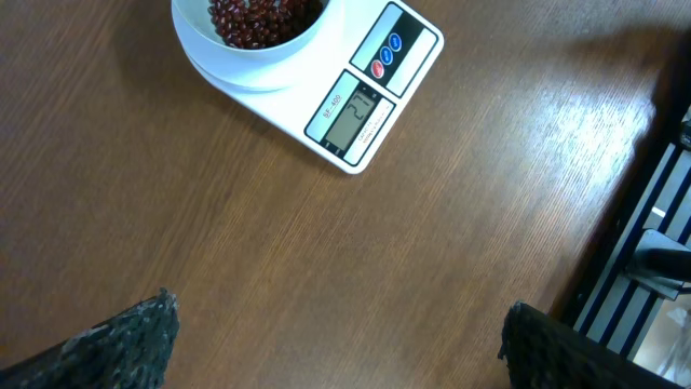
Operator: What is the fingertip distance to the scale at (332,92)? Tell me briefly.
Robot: Estimated at 9.6 inches.
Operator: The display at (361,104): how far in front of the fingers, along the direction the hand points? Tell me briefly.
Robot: 9.5 inches from the fingertips.
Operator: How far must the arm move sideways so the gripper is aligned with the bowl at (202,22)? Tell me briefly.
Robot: 4.3 inches left, roughly.
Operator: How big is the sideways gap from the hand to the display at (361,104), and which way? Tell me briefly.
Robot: Probably 0.5 inches right.
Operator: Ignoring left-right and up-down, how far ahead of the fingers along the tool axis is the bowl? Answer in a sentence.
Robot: The bowl is 8.8 inches ahead.
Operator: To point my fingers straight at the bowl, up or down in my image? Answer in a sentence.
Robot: It's up.
